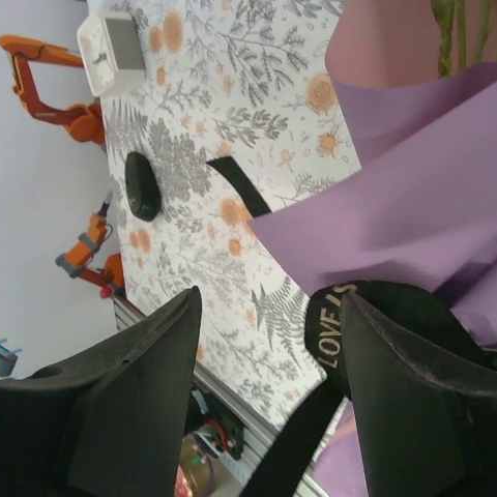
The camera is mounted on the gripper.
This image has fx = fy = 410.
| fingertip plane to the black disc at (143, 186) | 32.5 centimetres |
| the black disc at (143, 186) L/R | left |
